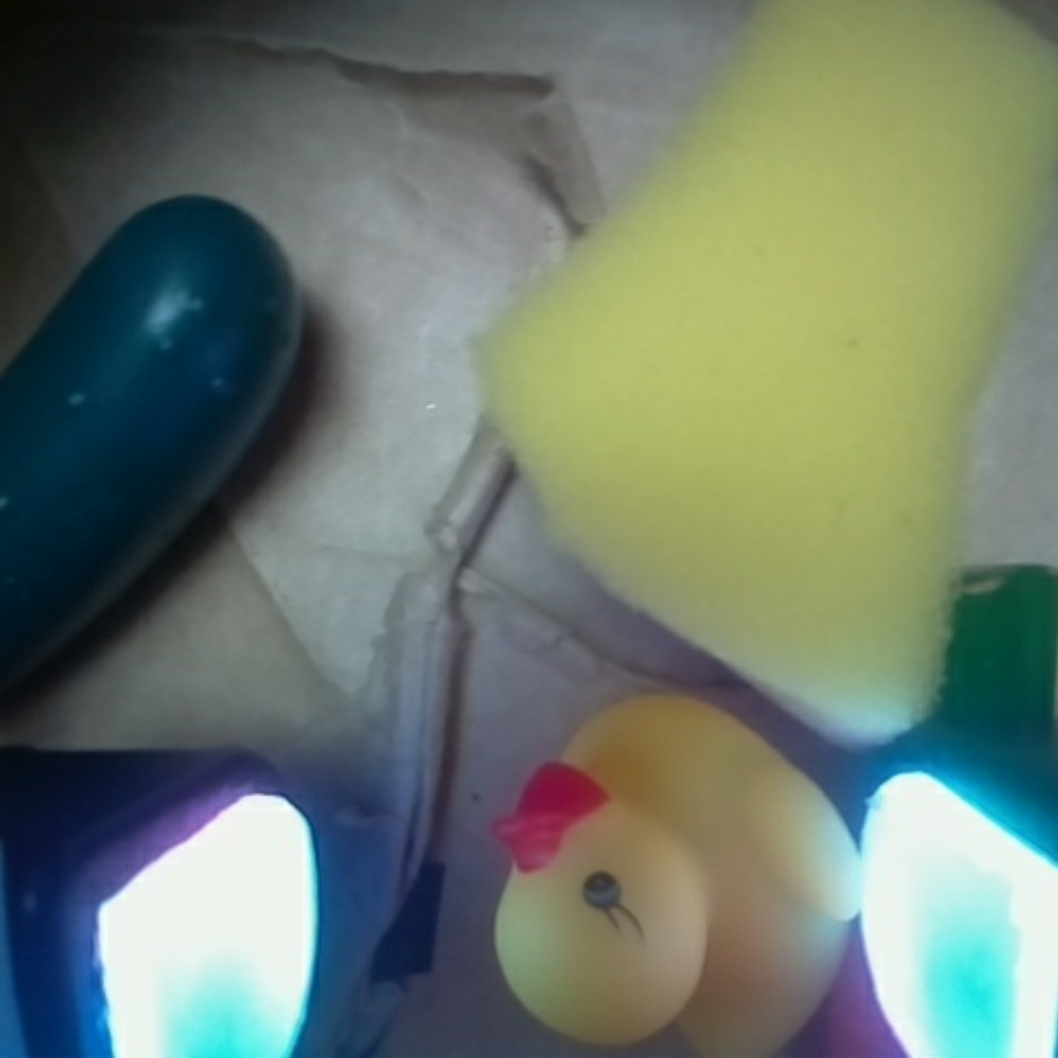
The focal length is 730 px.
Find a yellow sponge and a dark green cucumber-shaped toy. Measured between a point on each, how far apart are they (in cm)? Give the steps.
Yellow sponge: pixel (732, 391), depth ≈ 7.8 cm
Dark green cucumber-shaped toy: pixel (146, 384), depth ≈ 6.5 cm
Difference across the image ≈ 5.6 cm
Depth difference = 7.8 - 6.5 = 1.3 cm
Total distance = √(difference across the image² + depth difference²) = √(5.6² + 1.3²) = 5.7 cm
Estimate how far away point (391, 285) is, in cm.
8.2
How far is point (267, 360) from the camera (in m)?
0.070
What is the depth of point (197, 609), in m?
0.085
